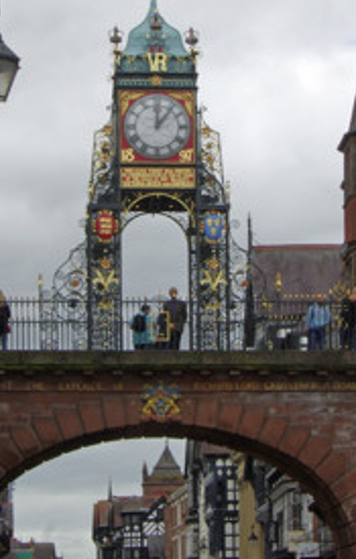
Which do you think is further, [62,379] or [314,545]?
[314,545]

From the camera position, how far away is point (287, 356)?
38291 millimetres

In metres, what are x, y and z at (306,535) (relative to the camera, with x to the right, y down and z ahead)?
(4.00, 8.00, 63.18)

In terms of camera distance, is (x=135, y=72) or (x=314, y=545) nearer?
(x=135, y=72)

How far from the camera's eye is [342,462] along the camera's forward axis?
38.5 metres

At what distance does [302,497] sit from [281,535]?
5653 millimetres

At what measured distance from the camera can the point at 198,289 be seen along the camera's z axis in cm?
3981

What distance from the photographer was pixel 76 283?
4017 centimetres

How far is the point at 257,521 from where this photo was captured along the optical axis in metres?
78.8

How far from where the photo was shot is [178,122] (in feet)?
133

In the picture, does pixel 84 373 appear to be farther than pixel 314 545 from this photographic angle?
No

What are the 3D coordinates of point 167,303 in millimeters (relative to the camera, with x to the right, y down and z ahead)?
(-199, 477, 39595)

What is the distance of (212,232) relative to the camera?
39844mm

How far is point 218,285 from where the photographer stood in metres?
39.7

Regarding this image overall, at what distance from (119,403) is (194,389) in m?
1.45

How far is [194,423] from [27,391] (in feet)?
10.6

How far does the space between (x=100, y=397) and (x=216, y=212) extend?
14.5ft

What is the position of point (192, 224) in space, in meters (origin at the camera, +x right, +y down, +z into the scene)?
(0.28, -1.09, 40.07)

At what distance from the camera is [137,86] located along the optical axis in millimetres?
40526

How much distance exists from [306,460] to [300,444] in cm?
33

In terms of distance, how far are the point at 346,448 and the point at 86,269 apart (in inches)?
251
